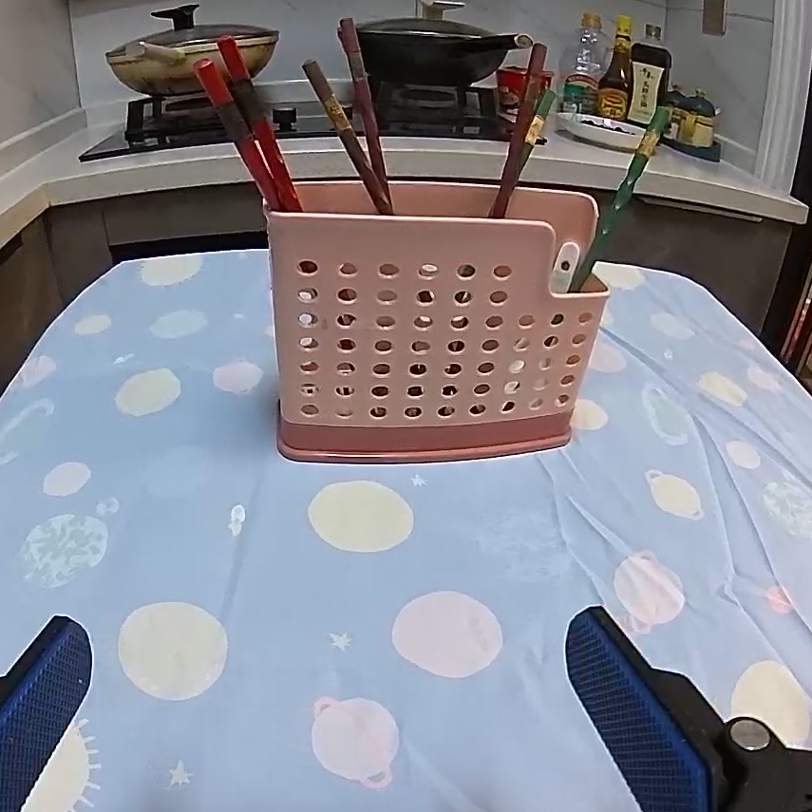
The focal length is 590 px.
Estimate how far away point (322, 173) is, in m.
0.755
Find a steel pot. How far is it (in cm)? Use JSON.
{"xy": [156, 65], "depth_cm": 79.7}
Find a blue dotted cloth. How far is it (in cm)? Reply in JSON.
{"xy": [334, 776], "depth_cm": 20.1}
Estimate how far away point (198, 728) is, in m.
0.215
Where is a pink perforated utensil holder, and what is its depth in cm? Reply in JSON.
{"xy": [424, 339], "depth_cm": 29.1}
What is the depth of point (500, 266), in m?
0.265
